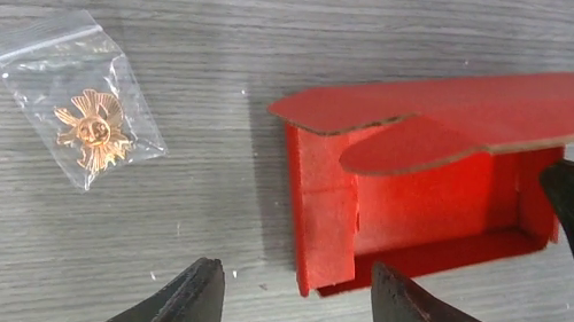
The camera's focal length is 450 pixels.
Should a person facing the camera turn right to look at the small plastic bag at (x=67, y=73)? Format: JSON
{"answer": "yes"}
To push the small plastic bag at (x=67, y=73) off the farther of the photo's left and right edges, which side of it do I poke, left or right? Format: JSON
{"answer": "left"}
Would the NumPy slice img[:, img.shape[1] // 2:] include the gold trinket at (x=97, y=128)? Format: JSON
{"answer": "no"}
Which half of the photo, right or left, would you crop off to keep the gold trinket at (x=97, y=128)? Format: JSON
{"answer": "right"}
